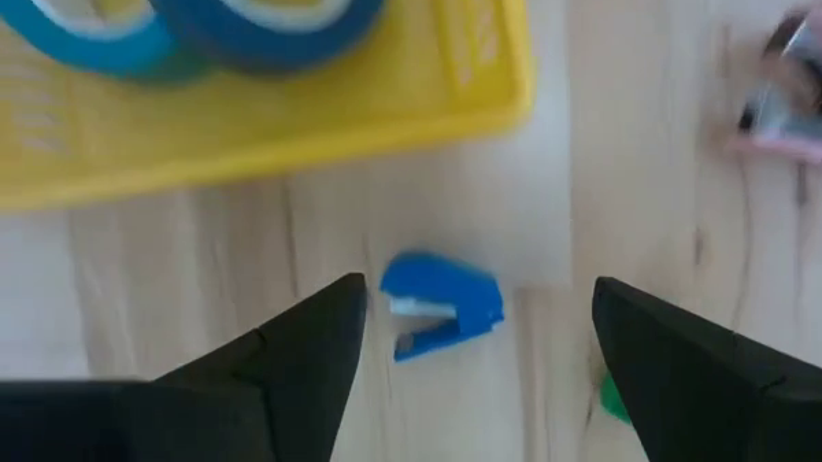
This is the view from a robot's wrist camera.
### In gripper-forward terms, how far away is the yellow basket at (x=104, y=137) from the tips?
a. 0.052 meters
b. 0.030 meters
a

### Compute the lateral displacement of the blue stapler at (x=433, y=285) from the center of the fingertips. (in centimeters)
Left: 1.2 centimeters.

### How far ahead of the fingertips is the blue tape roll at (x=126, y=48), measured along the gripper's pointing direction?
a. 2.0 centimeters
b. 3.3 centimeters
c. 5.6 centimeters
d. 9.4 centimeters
b

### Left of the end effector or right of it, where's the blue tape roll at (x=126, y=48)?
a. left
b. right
a

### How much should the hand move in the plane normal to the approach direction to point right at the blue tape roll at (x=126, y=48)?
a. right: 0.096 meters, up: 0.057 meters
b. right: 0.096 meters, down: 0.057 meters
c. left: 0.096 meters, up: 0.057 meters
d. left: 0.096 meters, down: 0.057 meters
c

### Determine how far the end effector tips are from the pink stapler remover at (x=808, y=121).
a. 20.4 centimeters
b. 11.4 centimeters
b

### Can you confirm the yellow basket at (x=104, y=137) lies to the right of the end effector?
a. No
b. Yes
a

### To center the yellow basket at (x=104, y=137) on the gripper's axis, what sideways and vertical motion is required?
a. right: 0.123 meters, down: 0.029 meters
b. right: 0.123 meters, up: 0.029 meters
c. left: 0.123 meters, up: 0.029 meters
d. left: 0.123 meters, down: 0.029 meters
c

